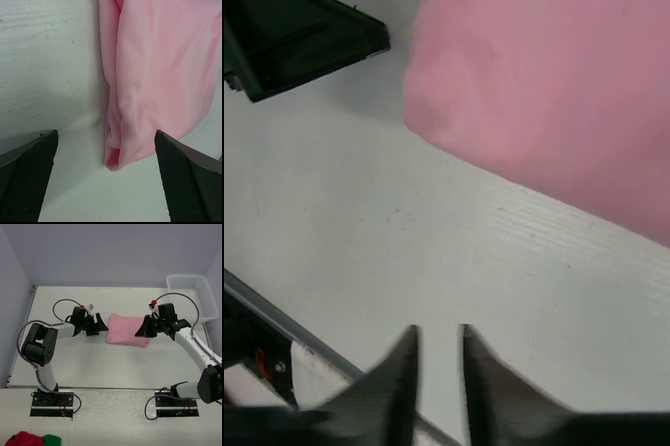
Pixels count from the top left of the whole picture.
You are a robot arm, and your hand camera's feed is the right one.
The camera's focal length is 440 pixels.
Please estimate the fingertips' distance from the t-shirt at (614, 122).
It measures 139 mm.
